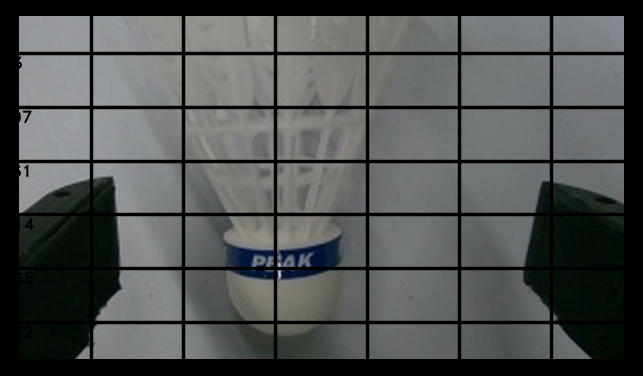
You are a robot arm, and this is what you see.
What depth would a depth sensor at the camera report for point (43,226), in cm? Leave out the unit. 6.4
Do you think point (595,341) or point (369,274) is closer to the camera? point (595,341)
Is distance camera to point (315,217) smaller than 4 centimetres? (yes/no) No
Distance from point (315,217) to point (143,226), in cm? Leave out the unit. 4.8
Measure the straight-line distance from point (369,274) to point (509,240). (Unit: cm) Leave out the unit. 3.5
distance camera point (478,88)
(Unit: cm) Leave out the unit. 12.1
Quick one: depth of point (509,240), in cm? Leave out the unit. 11.8
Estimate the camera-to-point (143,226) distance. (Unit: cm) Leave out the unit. 11.5
